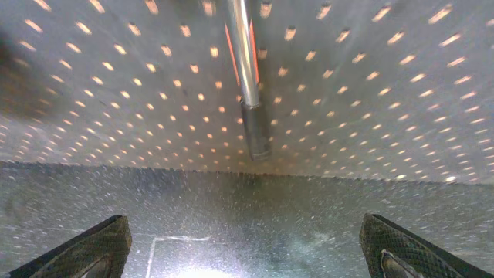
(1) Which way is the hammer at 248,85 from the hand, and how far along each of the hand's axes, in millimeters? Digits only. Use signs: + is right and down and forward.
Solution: [0, -33, 73]
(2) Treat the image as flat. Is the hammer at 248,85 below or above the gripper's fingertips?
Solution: above
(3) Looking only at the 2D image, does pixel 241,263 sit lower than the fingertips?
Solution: yes
